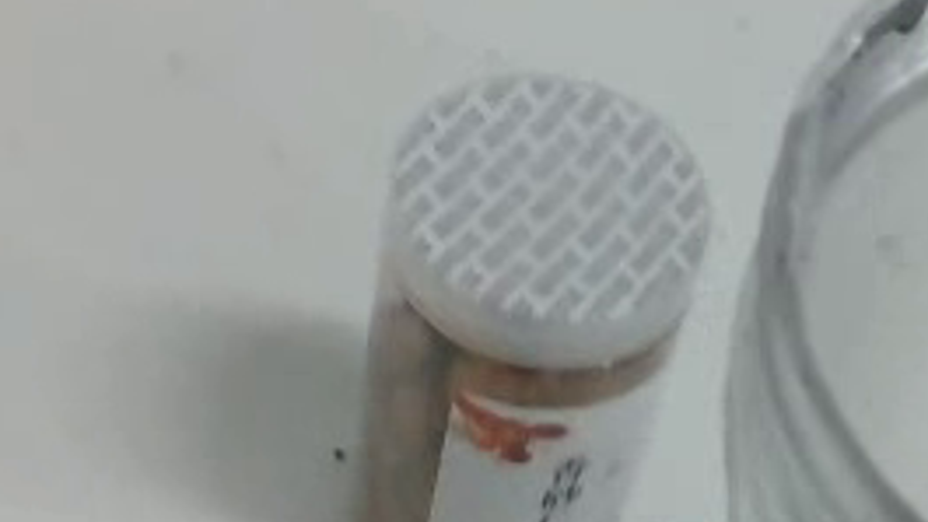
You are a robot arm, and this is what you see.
Side to side, the width of the patterned silvery lid located at (x=551, y=211) is about 6.0 centimetres.
From the viewpoint of this photo, the patterned silvery lid located at (x=551, y=211) is 41.1 centimetres away.
